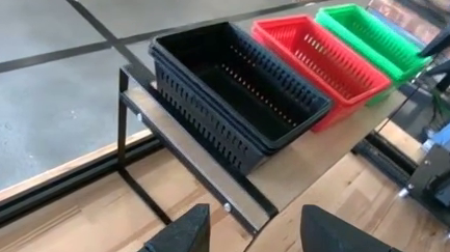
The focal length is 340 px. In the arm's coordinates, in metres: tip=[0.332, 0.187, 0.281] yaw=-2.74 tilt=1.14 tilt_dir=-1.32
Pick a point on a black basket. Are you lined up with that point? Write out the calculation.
Black basket: pixel (229, 87)
Where the gripper would land if it went straight down: below the picture
Offset right in the picture ≈ 0.026 m
Offset up in the picture ≈ 0.255 m
Picture right, in the arm's axes = (cos(yaw), sin(yaw)) = (cos(-2.74), sin(-2.74)) = (-0.920, -0.391)
Picture up, in the arm's axes = (-sin(yaw), cos(yaw)) = (0.391, -0.920)
Move = offset right × picture right + offset up × picture up = 0.026 × (-0.920, -0.391) + 0.255 × (0.391, -0.920) = (0.076, -0.245) m
Target = tip + move = (0.332, 0.187) + (0.076, -0.245) = (0.408, -0.058) m
Length of the move = √(0.076² + (-0.245)²) = 0.257 m
Lined up (within 0.02 m)? 0.257 ≥ 0.02, so no
